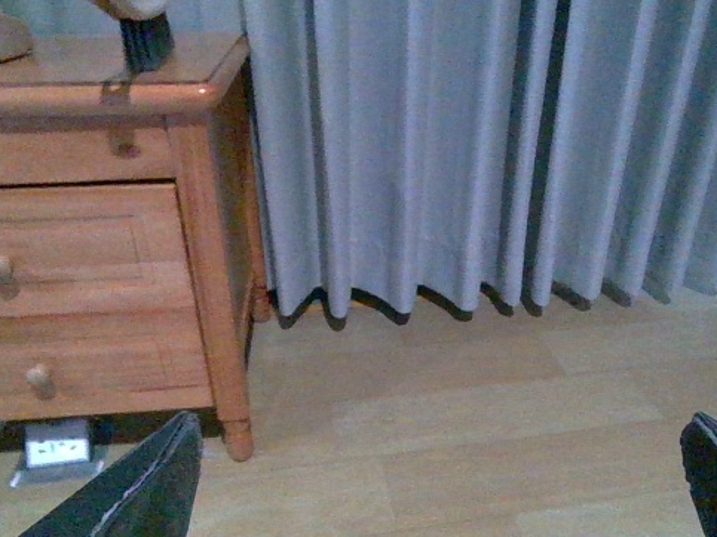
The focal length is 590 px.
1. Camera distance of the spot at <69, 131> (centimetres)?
60 cm
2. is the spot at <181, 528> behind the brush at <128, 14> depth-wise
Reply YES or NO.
NO
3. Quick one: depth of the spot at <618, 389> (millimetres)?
984 mm
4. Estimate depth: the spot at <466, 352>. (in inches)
43 in
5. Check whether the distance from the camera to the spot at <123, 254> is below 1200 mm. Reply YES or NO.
YES
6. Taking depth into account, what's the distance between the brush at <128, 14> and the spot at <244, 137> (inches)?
12 in
